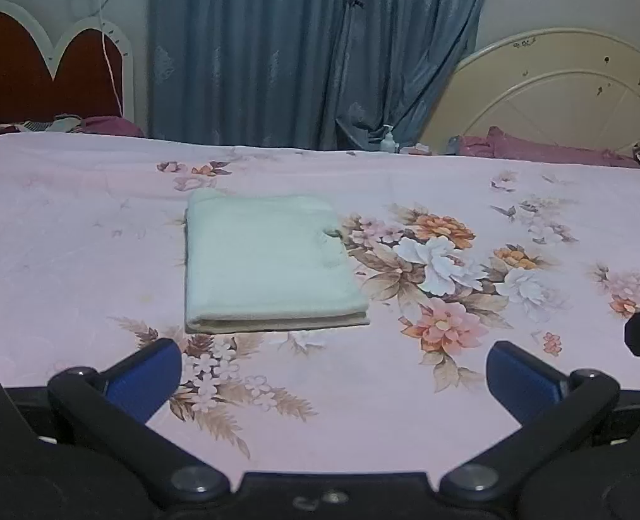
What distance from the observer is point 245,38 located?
168.6cm

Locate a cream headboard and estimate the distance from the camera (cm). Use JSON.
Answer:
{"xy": [569, 88], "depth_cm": 185.8}

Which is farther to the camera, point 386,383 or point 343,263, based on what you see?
point 343,263

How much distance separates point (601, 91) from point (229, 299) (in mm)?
2182

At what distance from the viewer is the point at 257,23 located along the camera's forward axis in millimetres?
1671

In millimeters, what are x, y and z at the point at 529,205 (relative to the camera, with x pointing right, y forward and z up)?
(371, 770, 94)

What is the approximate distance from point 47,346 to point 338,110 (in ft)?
5.431

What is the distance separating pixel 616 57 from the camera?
5.839ft

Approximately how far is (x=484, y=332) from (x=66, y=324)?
0.428 m

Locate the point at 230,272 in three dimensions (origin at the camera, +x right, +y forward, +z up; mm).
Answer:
(-93, 487, -14)

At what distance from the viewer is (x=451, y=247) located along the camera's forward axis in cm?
62.4

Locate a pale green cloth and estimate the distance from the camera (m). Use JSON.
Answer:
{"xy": [272, 261], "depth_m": 0.509}

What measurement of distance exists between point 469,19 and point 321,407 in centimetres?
178.1

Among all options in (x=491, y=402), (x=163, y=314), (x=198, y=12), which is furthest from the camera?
(x=198, y=12)

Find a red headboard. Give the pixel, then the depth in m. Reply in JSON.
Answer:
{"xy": [26, 62], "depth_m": 1.635}

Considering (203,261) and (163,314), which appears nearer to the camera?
(163,314)

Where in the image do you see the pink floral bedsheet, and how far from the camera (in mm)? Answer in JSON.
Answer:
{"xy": [32, 246], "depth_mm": 521}

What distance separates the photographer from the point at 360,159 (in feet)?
2.887

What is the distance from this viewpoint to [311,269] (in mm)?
504

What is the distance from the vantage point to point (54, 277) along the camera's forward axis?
47.7 centimetres

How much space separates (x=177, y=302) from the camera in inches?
18.59
